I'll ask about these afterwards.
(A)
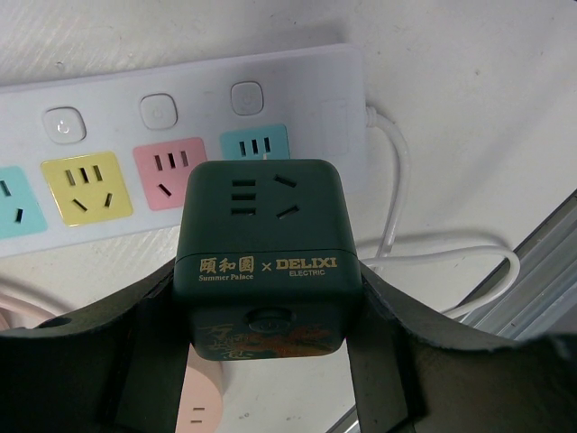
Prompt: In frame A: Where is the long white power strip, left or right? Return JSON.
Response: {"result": "left"}

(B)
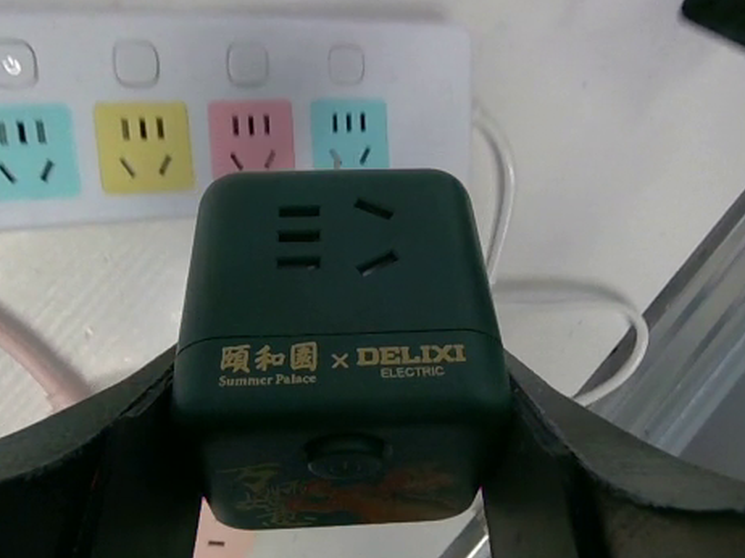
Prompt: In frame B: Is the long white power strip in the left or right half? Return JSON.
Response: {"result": "left"}

